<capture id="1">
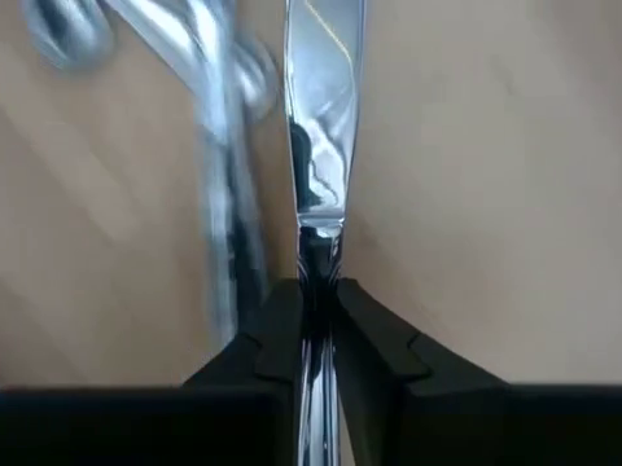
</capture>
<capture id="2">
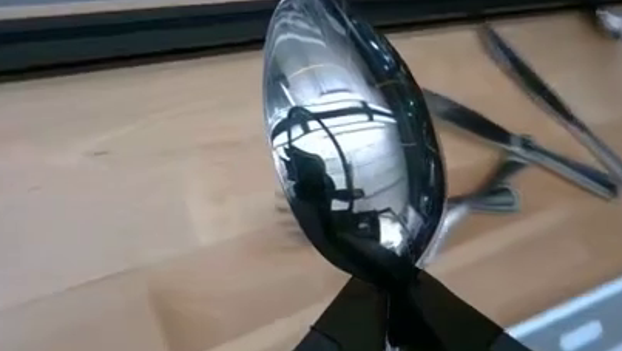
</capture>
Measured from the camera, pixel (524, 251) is 13.0 inches away.
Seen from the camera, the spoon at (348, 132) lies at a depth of 3.8 inches.
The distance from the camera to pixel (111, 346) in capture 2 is 8.6 inches.
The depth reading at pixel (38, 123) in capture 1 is 4.4 inches.
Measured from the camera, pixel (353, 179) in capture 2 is 3.7 inches away.
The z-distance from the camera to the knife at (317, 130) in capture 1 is 4.4 inches.
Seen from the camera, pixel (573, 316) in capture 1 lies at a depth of 5.0 inches.
